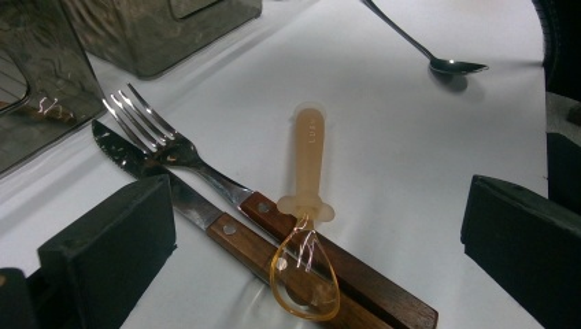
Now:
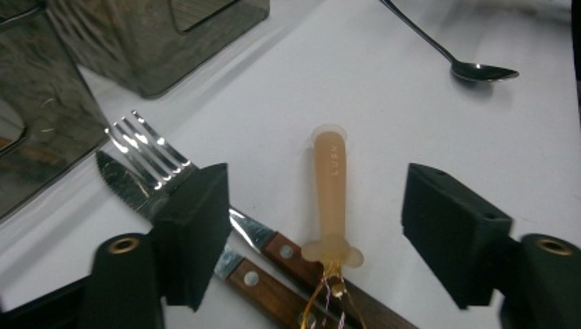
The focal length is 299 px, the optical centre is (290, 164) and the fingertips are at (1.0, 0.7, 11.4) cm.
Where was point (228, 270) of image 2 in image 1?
[209, 222]
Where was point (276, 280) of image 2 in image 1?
[252, 231]
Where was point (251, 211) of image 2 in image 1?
[234, 176]
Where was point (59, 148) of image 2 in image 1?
[58, 116]
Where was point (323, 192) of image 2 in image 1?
[300, 156]
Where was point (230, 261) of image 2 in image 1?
[212, 215]
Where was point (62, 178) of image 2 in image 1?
[60, 143]
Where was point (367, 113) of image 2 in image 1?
[348, 97]
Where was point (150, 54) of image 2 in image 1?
[147, 40]
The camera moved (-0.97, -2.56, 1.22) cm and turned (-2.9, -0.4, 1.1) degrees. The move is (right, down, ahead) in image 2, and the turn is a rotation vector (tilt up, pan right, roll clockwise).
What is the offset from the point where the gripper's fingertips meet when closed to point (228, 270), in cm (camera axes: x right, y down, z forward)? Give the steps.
Same point in image 1: (209, 222)
Lens distortion: small
With the camera's turn undone = (209, 222) rotated by (2.9, 0.4, -1.1) degrees = (213, 208)
Disparity in y = 208 - 270 = -62 px
Pixels from centre = 208 - 164 = 44 px
Depth = (focal length * move down - pixels from centre * move ahead) / disparity = (299 * (-2.56) - 44 * 1.22) / (-62) = (-765.44 - 53.68) / (-62) = -819.12 / (-62) = 13.2 cm
Right of the camera = (x - centre x) * depth / focal length = (228 - 290) * 13.2 / 299 = -2.7 cm
Down from the camera = (y - centre y) * depth / focal length = (270 - 164) * 13.2 / 299 = 4.7 cm
Offset = (right, down, depth) - fingertips = (-2.7, 4.7, 13.2) - (1.0, 0.7, 11.4) = (-3.7, 4.0, 1.8) cm
Between the fingers? no
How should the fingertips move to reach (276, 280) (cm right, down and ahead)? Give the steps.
Same point in image 1: (252, 231)
Lens distortion: small
With the camera's turn undone = (252, 231) rotated by (2.9, 0.4, -1.1) degrees = (256, 216)
Disparity in y = 216 - 280 = -64 px
Pixels from centre = 216 - 164 = 52 px
Depth = (focal length * move down - pixels from centre * move ahead) / disparity = (299 * (-2.56) - 52 * 1.22) / (-64) = (-765.44 - 63.44) / (-64) = -828.88 / (-64) = 13.0 cm
Right of the camera = (x - centre x) * depth / focal length = (276 - 290) * 13.0 / 299 = -0.6 cm
Down from the camera = (y - centre y) * depth / focal length = (280 - 164) * 13.0 / 299 = 5.0 cm
Offset = (right, down, depth) - fingertips = (-0.6, 5.0, 13.0) - (1.0, 0.7, 11.4) = (-1.6, 4.3, 1.6) cm
Between the fingers? no
